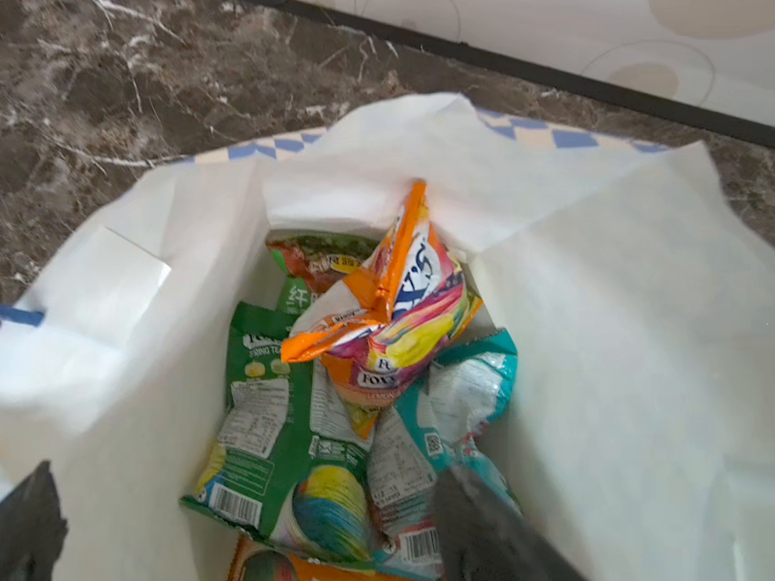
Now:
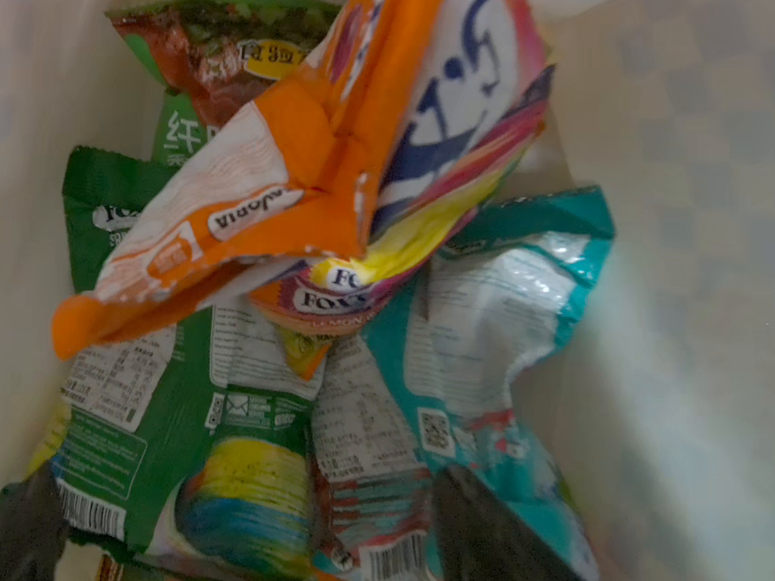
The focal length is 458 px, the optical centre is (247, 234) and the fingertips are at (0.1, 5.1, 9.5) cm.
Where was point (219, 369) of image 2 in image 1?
[315, 424]
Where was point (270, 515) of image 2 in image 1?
[345, 513]
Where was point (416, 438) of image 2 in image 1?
[425, 455]
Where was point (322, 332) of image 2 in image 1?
[372, 404]
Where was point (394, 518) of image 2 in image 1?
[418, 515]
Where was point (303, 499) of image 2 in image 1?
[364, 513]
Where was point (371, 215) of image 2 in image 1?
[391, 313]
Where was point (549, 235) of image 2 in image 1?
[486, 353]
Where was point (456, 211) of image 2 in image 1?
[436, 335]
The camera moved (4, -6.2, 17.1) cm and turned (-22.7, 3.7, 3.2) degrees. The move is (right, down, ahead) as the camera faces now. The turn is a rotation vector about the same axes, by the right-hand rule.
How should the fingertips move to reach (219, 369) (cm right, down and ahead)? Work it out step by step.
In image 1: (315, 424)
Lens distortion: small, but non-square pixels can throw off triangulation
Depth ~ 18.1 cm
Right of the camera ~ -1.1 cm
Down from the camera ~ 5.0 cm
Offset = (right, down, depth) - fingertips = (-1.1, 5.0, 18.1) - (0.1, 5.1, 9.5) = (-1.2, -0.1, 8.6) cm
Is that point where the fingertips would close? no
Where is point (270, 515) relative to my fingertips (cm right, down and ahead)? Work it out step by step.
In image 1: (345, 513)
Lens distortion: small
With the camera's turn undone = (345, 513) rotated by (22.7, -3.7, -3.2) degrees = (312, 298)
Shift in y = 298 - 515 = -217 px
Pixels from centre = 298 - 234 = 64 px
Depth = (focal length * move down - pixels from centre * move ahead) / shift = (458 * (-6.2) - 64 * 17.1) / (-217) = (-2839.6 - 1094.4) / (-217) = -3934 / (-217) = 18.1 cm
Right of the camera ~ 0.9 cm
Down from the camera ~ 10.4 cm
Offset = (right, down, depth) - fingertips = (0.9, 10.4, 18.1) - (0.1, 5.1, 9.5) = (0.8, 5.3, 8.6) cm
Is that point where the fingertips would close? no
